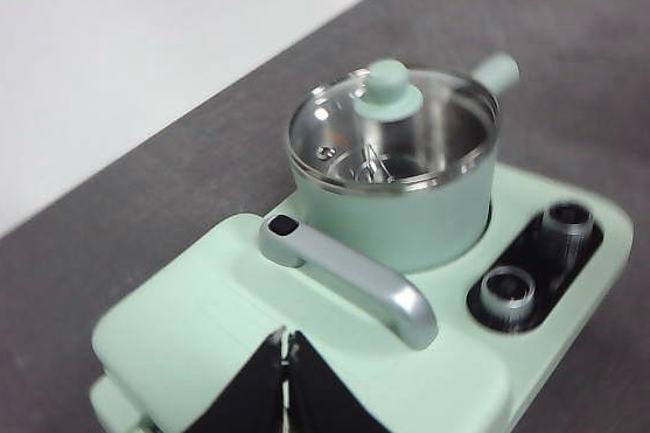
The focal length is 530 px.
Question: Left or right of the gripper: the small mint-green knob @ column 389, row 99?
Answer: right

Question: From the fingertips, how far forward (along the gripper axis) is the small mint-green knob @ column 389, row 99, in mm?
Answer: 275

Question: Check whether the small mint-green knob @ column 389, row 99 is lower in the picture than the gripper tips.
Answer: no

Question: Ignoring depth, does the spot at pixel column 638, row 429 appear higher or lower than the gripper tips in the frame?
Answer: lower

